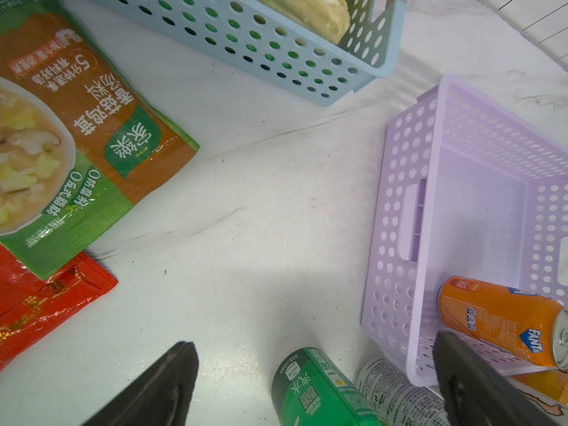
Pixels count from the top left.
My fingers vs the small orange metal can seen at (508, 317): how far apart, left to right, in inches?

My estimate is 8 inches to the right.

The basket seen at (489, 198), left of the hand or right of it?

Right, no doubt.

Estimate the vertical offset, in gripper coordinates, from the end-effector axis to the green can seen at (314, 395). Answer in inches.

Shift 4 inches down.

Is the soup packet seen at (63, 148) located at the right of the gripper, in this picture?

nope

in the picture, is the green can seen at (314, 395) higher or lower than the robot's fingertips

In the picture, the green can seen at (314, 395) appears lower than the robot's fingertips.

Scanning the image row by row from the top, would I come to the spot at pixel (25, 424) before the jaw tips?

Nope.

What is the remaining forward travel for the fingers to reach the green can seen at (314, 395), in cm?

Roughly 4 centimeters.

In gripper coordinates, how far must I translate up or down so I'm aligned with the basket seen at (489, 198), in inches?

You'd move 2 inches down.

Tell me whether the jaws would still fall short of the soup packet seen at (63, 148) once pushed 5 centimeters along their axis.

yep

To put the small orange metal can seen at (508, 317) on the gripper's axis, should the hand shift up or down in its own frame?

It's down in the gripper's frame.

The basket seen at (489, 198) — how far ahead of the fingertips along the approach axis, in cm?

27 centimeters more.

